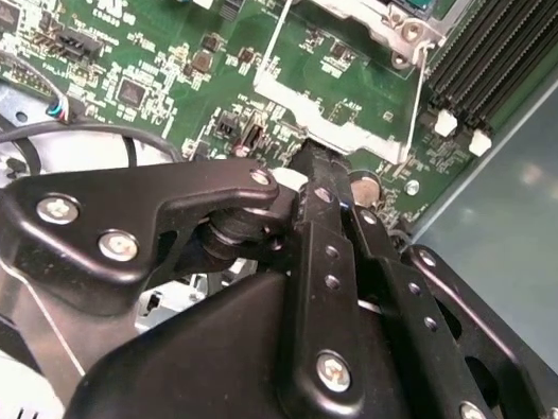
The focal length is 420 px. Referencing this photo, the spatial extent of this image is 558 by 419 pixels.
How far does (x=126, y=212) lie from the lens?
0.078 metres

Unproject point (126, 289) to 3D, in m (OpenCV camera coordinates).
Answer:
(-0.024, 0.012, 0.067)

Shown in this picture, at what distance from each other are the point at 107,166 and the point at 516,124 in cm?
21.1

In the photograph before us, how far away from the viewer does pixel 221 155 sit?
0.213 m

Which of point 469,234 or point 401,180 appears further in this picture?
point 401,180

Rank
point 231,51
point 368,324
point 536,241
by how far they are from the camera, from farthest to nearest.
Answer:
point 231,51 → point 536,241 → point 368,324

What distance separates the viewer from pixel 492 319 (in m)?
0.103

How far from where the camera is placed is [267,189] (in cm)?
11.5

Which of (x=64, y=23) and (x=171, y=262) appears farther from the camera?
(x=64, y=23)

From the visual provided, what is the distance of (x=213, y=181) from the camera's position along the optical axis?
0.102 meters

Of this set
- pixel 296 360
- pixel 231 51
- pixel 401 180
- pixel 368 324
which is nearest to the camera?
pixel 296 360

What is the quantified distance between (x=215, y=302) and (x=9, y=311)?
35mm

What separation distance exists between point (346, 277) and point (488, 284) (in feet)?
0.388

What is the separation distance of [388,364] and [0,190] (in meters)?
0.221

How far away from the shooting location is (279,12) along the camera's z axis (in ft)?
0.567

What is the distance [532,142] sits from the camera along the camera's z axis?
0.181 meters

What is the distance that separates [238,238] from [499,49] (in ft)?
0.480

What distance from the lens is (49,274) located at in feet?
0.218

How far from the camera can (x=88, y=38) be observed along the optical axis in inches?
7.10

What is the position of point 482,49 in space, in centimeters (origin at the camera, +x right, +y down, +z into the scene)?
(8.8, -6.9, 17.6)

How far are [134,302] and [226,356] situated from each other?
1.9cm

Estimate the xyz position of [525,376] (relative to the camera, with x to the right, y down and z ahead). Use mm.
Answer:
(52, 35, 88)

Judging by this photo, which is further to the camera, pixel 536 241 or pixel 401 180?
pixel 401 180
